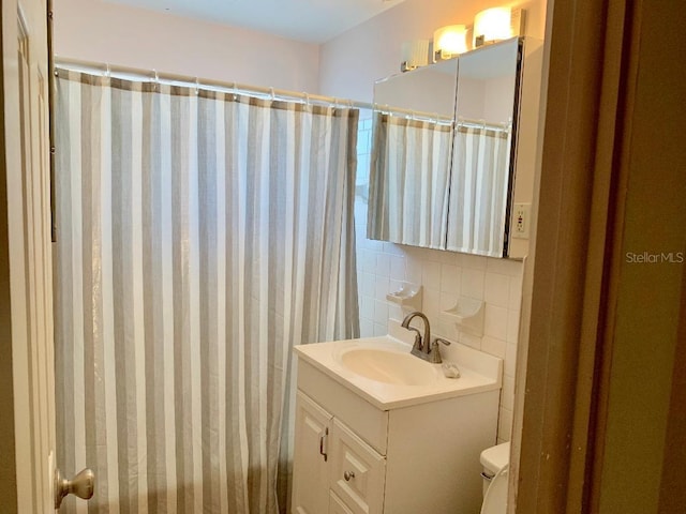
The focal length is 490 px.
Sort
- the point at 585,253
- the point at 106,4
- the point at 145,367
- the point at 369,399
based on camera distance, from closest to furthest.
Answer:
the point at 585,253, the point at 369,399, the point at 145,367, the point at 106,4

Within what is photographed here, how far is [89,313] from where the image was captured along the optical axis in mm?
1789

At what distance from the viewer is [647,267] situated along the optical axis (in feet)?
1.80

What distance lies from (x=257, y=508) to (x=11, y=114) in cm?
218

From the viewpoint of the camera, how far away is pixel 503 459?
141cm

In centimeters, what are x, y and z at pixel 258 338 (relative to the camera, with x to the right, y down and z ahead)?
(-36, 35, 212)

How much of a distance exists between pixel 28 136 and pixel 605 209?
640 mm

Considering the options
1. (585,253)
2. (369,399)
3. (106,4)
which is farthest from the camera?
(106,4)

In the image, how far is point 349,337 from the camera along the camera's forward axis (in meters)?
2.35

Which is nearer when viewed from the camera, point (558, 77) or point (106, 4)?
point (558, 77)

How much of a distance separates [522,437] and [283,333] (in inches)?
64.9

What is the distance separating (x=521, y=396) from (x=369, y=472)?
112 centimetres

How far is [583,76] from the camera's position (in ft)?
1.72

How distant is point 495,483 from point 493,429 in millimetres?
419

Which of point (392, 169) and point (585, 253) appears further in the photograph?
point (392, 169)

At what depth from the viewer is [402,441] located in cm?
154

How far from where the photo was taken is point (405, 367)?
77.5 inches

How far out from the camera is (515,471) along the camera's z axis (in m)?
0.60

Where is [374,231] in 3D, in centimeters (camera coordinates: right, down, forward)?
(14, -12, 227)

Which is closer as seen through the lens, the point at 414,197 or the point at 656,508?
the point at 656,508

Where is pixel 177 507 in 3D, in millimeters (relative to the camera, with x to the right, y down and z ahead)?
(-679, 1026, 2029)

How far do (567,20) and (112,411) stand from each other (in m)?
1.94

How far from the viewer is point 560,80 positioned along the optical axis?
54 centimetres
